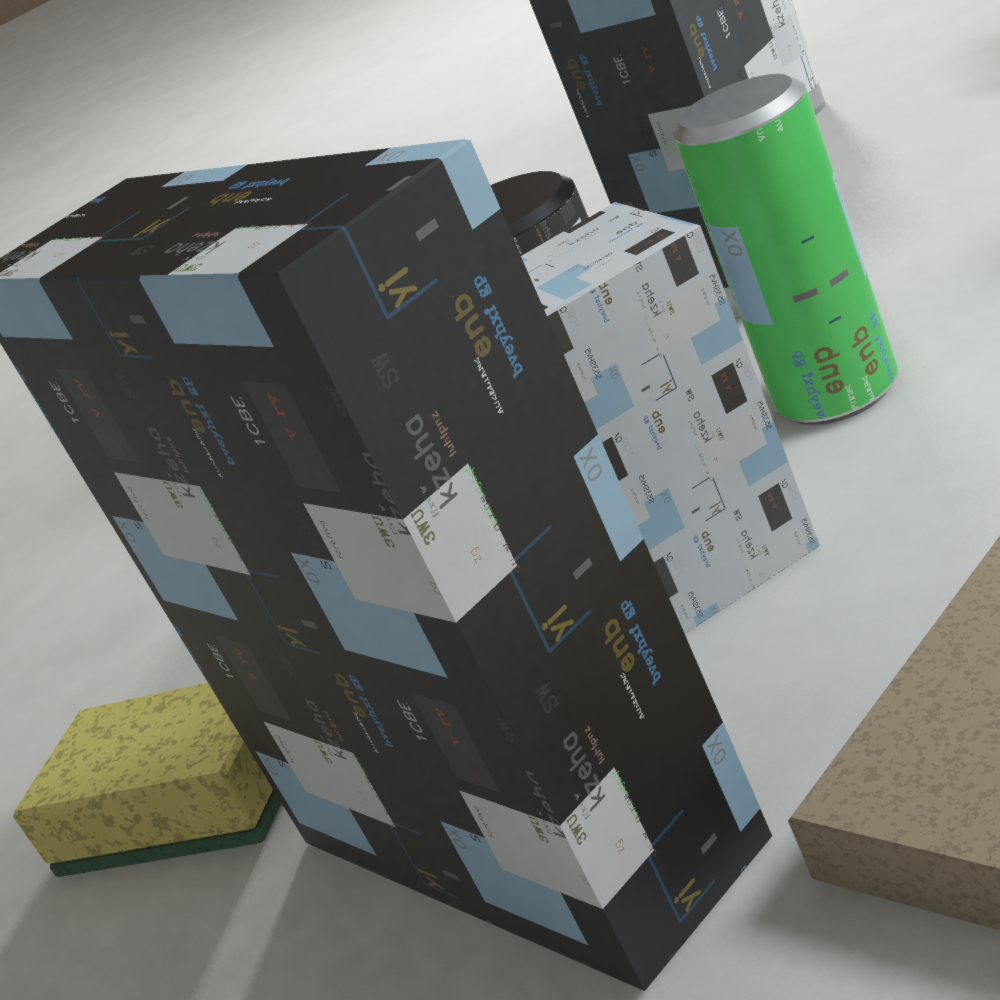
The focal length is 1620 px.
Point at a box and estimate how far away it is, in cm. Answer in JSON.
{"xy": [392, 537], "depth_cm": 37.8}
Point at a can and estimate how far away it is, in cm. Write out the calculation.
Position in the image: (787, 248)
Endpoints: (730, 85), (842, 419)
Size in the image = sqrt((842 - 730)**2 + (419 - 85)**2) = 352 px
True size ~ 13.9 cm
Depth = focal length * true size / size in the image = 1620 * 13.9 / 352 = 64.0 cm
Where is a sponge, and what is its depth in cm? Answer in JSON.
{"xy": [146, 785], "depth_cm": 57.0}
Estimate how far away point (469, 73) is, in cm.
144.3
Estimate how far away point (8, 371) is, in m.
1.225
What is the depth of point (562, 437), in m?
0.400
